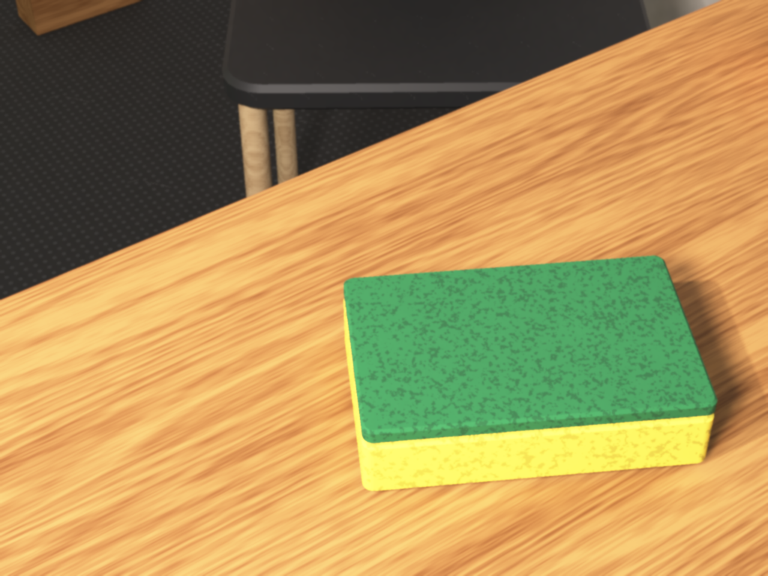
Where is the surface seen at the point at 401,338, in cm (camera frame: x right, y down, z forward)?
(0.6, 1.6, 47.0)

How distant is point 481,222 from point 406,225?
0.095 ft

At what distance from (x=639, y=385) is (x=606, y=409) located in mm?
15

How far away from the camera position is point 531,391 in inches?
17.80

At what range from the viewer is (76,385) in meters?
0.496

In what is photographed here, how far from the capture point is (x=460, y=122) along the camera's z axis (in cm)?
60.9

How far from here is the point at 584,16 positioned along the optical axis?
1.512 m

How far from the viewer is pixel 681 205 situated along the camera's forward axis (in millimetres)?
567

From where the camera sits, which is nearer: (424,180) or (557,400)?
(557,400)

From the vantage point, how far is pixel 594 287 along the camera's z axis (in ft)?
1.601

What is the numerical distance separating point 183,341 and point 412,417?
0.348 feet

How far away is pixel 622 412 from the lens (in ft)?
1.464

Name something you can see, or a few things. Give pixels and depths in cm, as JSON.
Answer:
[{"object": "sponge", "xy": [523, 373], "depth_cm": 45.8}]

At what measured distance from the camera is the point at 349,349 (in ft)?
1.569

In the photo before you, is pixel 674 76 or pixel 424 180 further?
pixel 674 76

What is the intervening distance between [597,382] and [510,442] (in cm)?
3.4

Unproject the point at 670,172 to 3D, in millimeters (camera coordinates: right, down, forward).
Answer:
(115, -46, 582)
